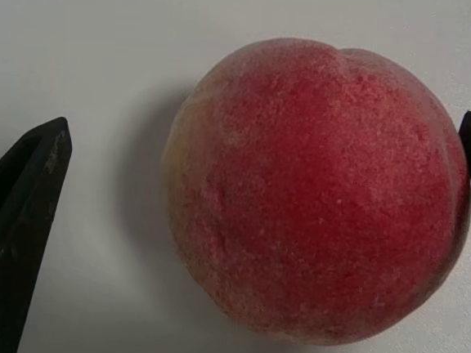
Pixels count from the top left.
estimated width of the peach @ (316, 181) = 0.07 m.
